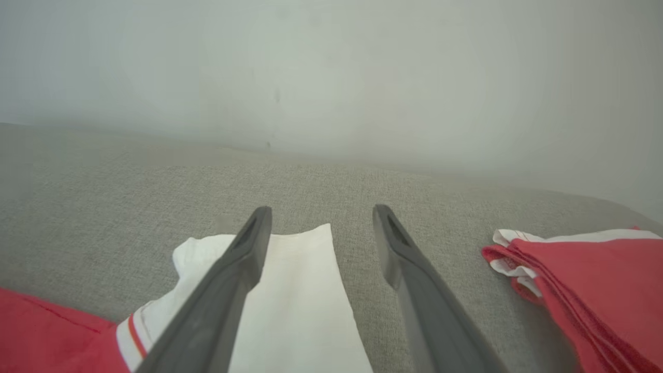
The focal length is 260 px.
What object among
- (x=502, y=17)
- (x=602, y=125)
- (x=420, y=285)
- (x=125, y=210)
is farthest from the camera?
(x=602, y=125)

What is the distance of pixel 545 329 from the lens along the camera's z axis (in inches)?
5.83

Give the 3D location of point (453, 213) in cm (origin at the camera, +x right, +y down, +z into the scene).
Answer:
(10.0, 0.6, 20.9)

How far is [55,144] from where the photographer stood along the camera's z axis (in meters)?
0.27

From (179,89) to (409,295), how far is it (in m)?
0.46

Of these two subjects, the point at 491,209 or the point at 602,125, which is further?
the point at 602,125

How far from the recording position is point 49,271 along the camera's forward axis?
167 millimetres

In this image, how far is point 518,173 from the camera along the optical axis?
0.40m

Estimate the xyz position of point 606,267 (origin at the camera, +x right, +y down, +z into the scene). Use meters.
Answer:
(0.155, 0.035, 0.136)

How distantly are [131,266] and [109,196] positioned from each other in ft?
0.28

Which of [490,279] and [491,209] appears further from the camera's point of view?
[491,209]

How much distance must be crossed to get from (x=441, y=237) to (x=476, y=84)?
0.24 meters

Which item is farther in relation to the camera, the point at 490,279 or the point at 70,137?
the point at 70,137

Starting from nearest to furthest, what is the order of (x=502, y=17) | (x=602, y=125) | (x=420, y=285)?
(x=420, y=285)
(x=502, y=17)
(x=602, y=125)

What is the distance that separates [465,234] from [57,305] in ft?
0.91

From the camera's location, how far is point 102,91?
0.41 meters

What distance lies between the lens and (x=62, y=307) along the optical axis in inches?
5.71

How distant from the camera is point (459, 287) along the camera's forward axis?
0.17 metres

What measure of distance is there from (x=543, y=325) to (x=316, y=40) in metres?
0.36

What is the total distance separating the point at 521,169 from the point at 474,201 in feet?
0.83

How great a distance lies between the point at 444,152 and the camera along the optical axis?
1.295 ft

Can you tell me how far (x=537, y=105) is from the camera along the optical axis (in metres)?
0.32

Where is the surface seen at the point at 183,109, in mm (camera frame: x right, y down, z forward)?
(-245, -160, 413)
